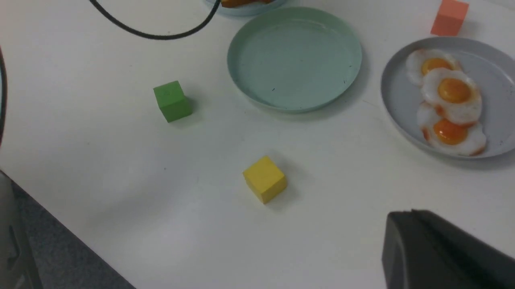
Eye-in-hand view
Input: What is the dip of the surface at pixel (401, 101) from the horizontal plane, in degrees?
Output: approx. 2°
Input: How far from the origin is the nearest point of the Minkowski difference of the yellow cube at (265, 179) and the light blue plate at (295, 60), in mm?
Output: approx. 86 mm
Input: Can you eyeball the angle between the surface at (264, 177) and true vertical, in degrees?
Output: approx. 90°
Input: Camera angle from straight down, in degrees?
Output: approx. 30°
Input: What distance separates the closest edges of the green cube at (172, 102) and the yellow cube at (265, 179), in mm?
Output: approx. 133 mm
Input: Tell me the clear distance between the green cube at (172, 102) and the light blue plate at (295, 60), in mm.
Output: approx. 71 mm
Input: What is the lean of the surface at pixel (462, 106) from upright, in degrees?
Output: approx. 82°
